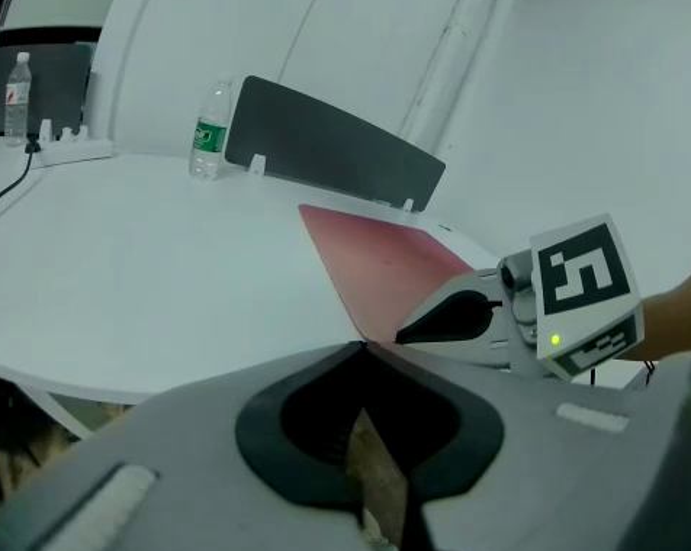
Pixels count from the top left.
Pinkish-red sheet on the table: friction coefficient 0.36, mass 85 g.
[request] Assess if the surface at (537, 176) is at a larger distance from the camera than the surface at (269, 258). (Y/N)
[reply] Y.
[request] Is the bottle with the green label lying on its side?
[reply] No, it is standing upright.
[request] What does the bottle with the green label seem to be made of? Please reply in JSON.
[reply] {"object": "bottle with the green label", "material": "clear plastic"}
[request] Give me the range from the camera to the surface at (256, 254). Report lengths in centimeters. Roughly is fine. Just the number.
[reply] 28
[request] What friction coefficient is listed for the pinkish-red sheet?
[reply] The listed friction coefficient is 0.36.
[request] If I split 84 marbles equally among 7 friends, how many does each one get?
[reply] Each friend gets 12 marbles.
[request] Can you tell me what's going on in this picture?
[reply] A gripper's-eye view shows a white table with a flat pinkish-red sheet, water bottles, a power strip and dark divider panels, while a second gripper with a black-and-white marker reaches in from the right.
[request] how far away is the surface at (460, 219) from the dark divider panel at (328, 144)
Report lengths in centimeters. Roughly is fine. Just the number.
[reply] 75
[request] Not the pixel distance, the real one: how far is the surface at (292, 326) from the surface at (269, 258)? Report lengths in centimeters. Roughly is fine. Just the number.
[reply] 11
